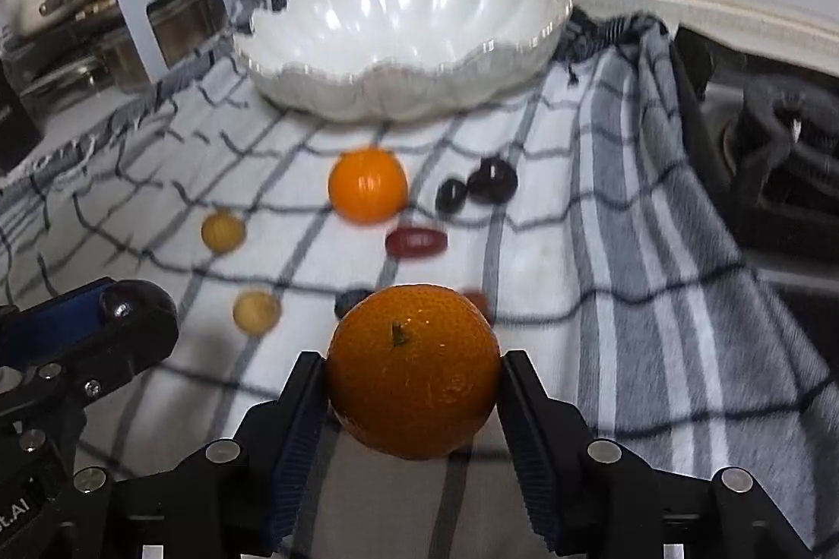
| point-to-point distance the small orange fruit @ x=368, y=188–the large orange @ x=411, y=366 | 0.157 m |
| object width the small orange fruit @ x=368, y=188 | 0.043 m |
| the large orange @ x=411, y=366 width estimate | 0.042 m |
